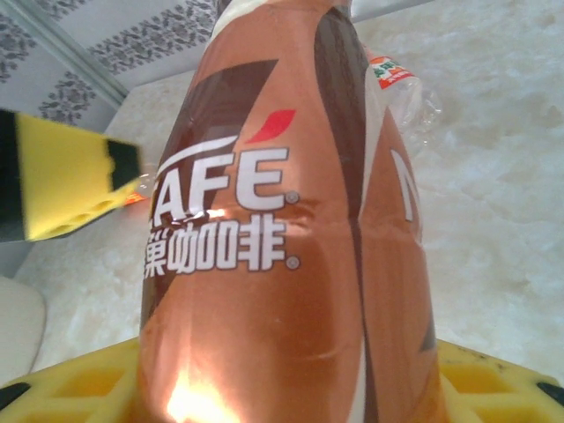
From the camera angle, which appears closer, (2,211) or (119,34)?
(2,211)

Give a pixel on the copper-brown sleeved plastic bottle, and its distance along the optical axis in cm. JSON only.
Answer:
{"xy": [282, 220], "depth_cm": 5.1}

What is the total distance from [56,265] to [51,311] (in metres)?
0.084

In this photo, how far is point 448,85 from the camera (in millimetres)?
338

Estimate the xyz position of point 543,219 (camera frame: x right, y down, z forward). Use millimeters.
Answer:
(182, 3, 239)

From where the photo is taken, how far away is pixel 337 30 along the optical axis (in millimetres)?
66

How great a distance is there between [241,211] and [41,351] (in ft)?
1.746

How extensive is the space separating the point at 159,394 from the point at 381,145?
5.4 cm

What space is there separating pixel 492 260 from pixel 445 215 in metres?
0.049

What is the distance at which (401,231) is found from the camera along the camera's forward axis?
61mm

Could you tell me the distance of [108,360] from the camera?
0.238ft

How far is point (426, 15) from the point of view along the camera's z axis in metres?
0.404

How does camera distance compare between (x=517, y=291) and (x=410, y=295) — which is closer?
(x=410, y=295)

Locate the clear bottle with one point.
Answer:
(398,88)

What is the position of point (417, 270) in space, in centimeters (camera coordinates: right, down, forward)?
(2.4, 1.0, 6.3)

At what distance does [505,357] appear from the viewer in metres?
0.212

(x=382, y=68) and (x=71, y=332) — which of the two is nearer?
(x=382, y=68)

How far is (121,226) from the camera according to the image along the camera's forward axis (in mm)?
504

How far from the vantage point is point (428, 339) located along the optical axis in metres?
0.061
